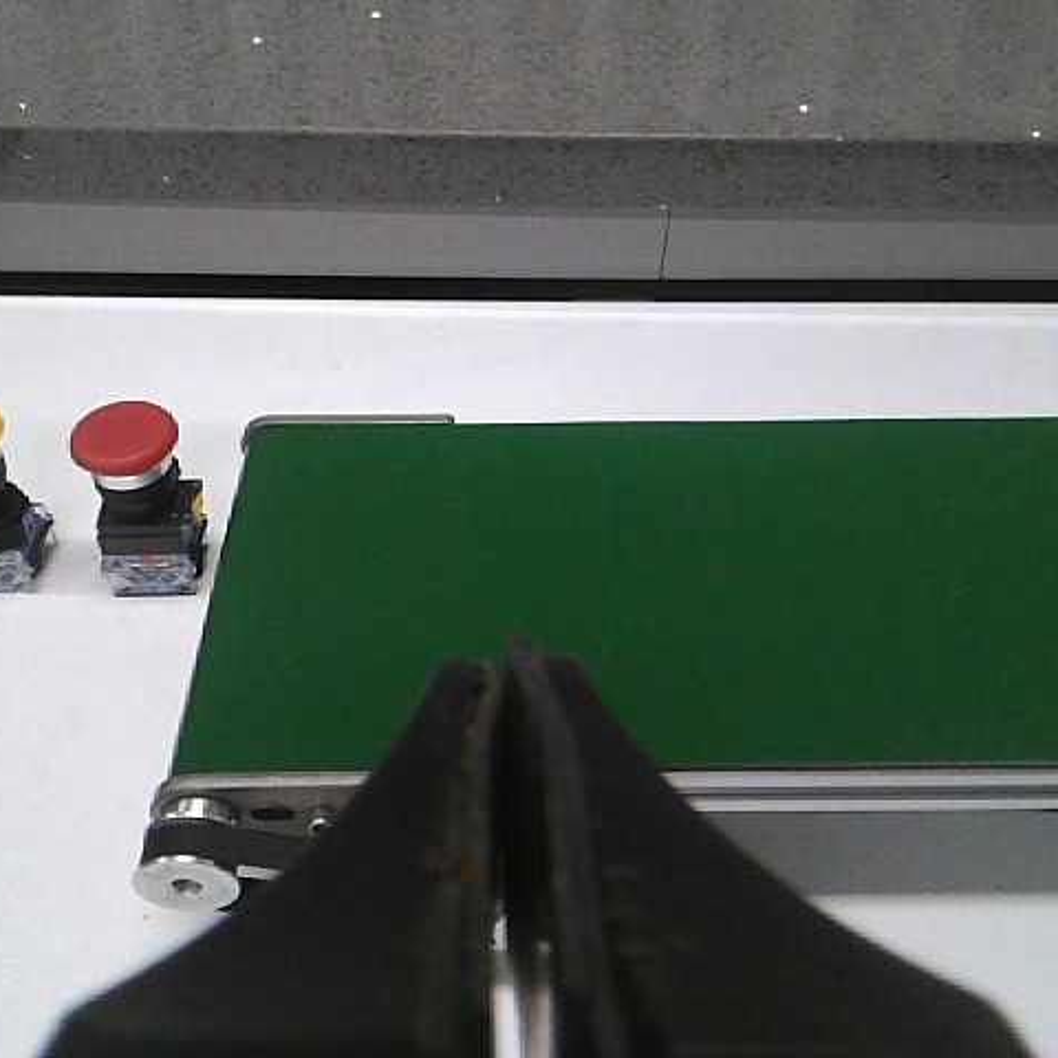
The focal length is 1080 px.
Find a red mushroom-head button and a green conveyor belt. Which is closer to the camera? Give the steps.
Red mushroom-head button: pixel (122, 439), depth ≈ 39.5 cm
Green conveyor belt: pixel (783, 594), depth ≈ 34.6 cm
Comparison: 34.6 < 39.5
Closer: green conveyor belt
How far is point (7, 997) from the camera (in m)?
0.32
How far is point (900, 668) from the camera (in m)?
0.32
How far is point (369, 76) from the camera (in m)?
0.57
